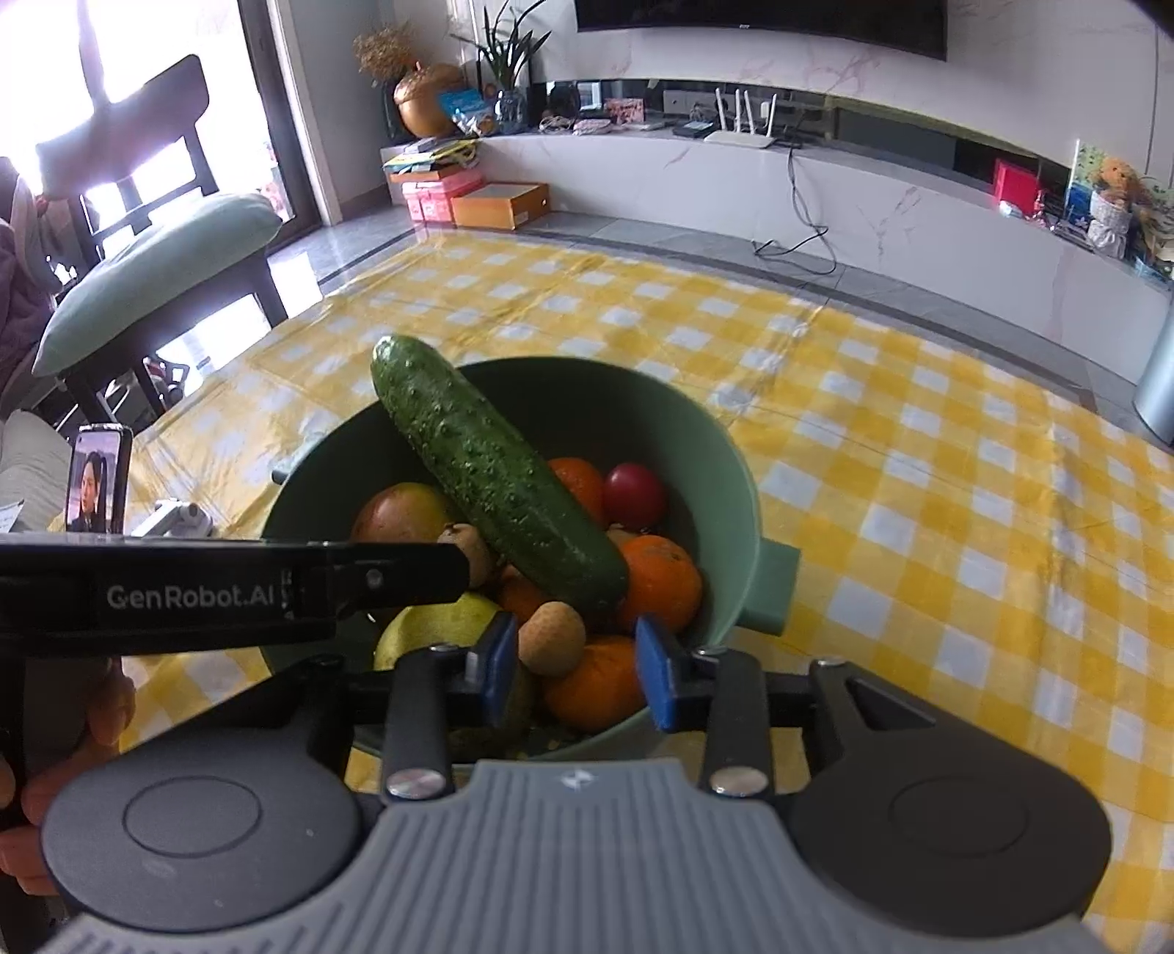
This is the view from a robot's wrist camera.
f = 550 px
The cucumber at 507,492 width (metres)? Around 0.037 m, I'd say.
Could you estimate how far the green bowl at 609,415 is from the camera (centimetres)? Depth: 26.5 cm.
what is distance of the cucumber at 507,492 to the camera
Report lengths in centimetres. About 20.3 cm.
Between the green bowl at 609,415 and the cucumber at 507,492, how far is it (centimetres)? My estimate is 8.4 cm.
